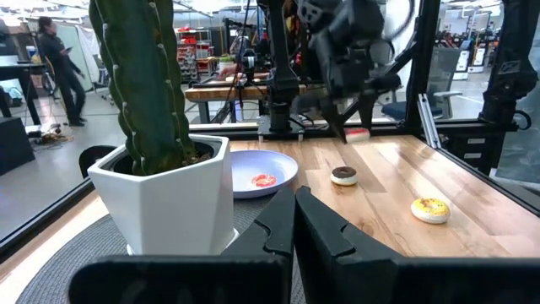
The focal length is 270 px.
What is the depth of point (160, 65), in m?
0.239
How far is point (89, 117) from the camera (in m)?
3.931
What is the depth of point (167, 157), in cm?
27.6
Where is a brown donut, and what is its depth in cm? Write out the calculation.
Location: (343, 176)
Edges: (331, 175), (356, 175)
Apparent size = 356 − 331 = 25 px
Actual size ≈ 4.4 cm
Depth = focal length × actual size / apparent size = 270 × 4.4 / 25 = 47.5 cm
